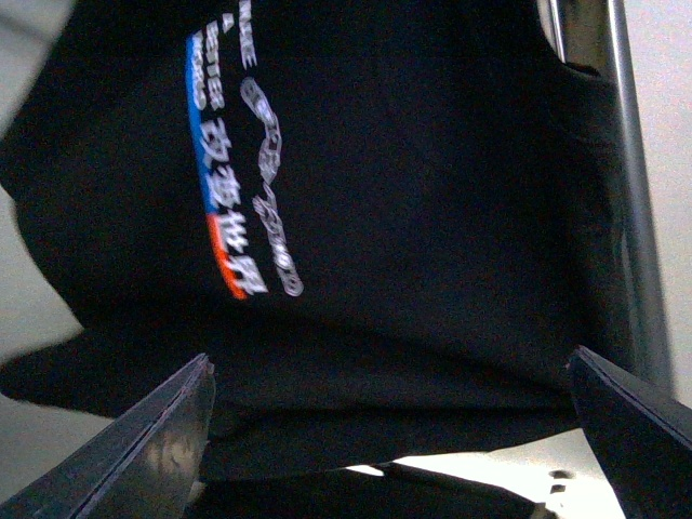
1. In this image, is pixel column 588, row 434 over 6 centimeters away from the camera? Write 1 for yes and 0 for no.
1
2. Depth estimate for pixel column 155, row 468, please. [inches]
About 3.0 inches.
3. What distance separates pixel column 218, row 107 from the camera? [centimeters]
I'd say 32.0 centimeters.
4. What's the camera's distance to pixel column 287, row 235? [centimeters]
Somewhere near 30.7 centimeters.
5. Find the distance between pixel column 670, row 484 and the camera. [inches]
Its depth is about 2.9 inches.
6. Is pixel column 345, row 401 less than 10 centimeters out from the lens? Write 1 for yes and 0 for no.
0
